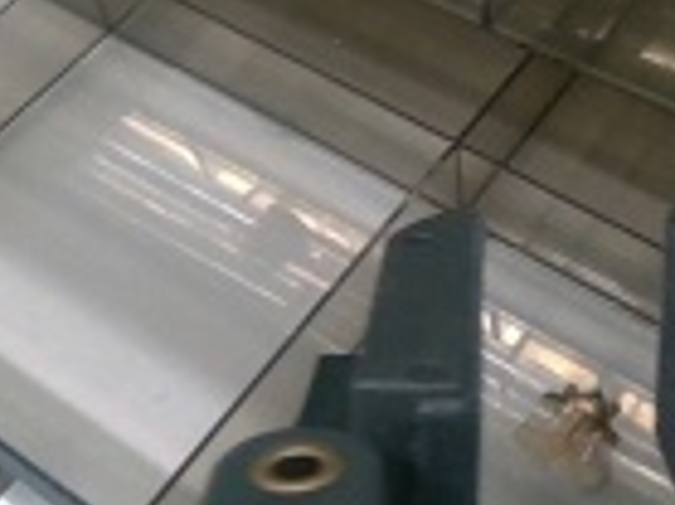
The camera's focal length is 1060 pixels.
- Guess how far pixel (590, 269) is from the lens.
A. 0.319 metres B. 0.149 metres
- B
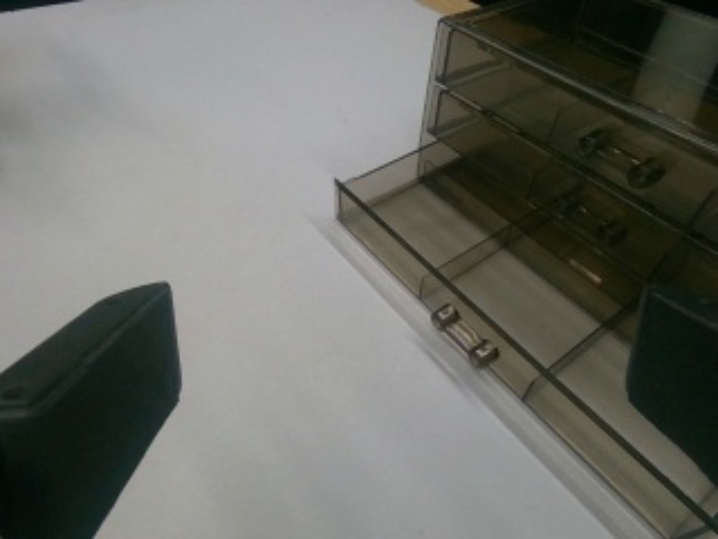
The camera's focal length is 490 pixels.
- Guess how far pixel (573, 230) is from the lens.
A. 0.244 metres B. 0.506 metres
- A
